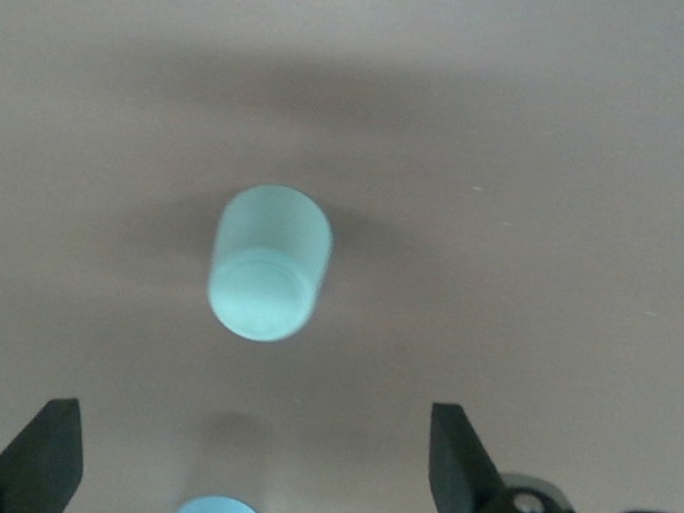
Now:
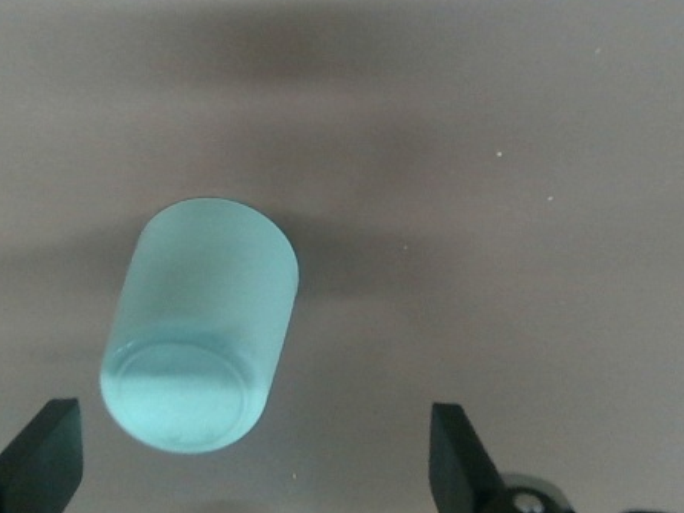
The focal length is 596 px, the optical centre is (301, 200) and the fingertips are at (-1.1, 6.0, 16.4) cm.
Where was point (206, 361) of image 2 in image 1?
[280, 276]
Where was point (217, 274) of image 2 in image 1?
[286, 229]
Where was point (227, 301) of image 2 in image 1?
[293, 244]
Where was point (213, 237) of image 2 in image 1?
[281, 207]
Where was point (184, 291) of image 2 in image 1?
[266, 235]
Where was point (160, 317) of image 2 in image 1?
[250, 246]
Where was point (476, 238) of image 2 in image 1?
[459, 243]
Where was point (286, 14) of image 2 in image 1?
[350, 74]
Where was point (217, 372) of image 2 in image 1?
[284, 285]
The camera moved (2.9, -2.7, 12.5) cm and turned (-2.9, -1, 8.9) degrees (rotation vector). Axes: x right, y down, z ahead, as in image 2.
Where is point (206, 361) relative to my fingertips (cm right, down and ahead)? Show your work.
Same point in image 1: (280, 276)
Lens distortion: small
With the camera's turn undone = (280, 276) rotated by (2.9, 1, -8.9) degrees = (300, 247)
Shift in y = 247 - 361 = -114 px
Pixels from centre = 247 - 200 = 47 px
Depth = (focal length * move down - pixels from centre * move ahead) / shift = (596 * (-2.7) - 47 * 12.5) / (-114) = (-1609.2 - 587.5) / (-114) = -2196.7 / (-114) = 19.3 cm
Right of the camera = (x - centre x) * depth / focal length = (206 - 301) * 19.3 / 596 = -3.1 cm
Down from the camera = (y - centre y) * depth / focal length = (361 - 200) * 19.3 / 596 = 5.2 cm
From the fingertips = (right, down, depth) - fingertips = (-3.1, 5.2, 19.3) - (-1.1, 6.0, 16.4) = (-2.0, -0.8, 2.9) cm
If I closed now, would that point be between the fingertips? no
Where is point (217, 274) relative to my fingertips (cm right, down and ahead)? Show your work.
Same point in image 1: (286, 229)
Lens distortion: small
With the camera's turn undone = (286, 229) rotated by (2.9, 1, -8.9) degrees = (299, 200)
Shift in x = 299 - 217 = 82 px
Pixels from centre = 299 - 301 = -2 px
Depth = (focal length * move right - pixels from centre * move ahead) / shift = (596 * 2.9 - (-2) * 12.5) / 82 = (1728.4 - (-25)) / 82 = 1753.4 / 82 = 21.4 cm
Right of the camera = (x - centre x) * depth / focal length = (217 - 301) * 21.4 / 596 = -3.0 cm
Down from the camera = (y - centre y) * depth / focal length = (274 - 200) * 21.4 / 596 = 2.7 cm
From the fingertips = (right, down, depth) - fingertips = (-3.0, 2.7, 21.4) - (-1.1, 6.0, 16.4) = (-1.9, -3.3, 5.0) cm
If I closed now, would that point be between the fingertips? no
